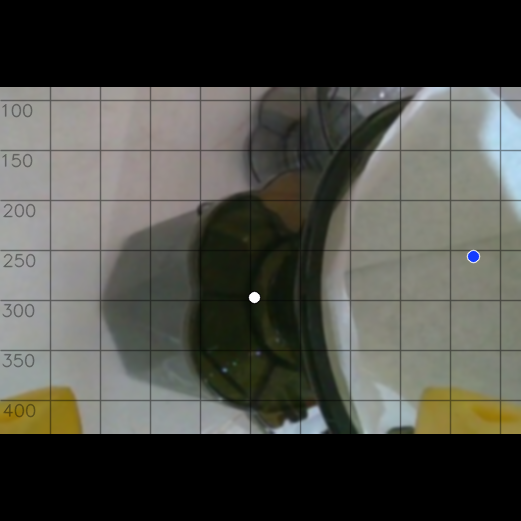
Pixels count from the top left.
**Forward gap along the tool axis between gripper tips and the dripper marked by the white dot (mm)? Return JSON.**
{"value_mm": 83}

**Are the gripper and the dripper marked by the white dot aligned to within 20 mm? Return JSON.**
{"value": false}

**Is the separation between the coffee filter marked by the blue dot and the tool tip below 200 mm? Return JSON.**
{"value": true}

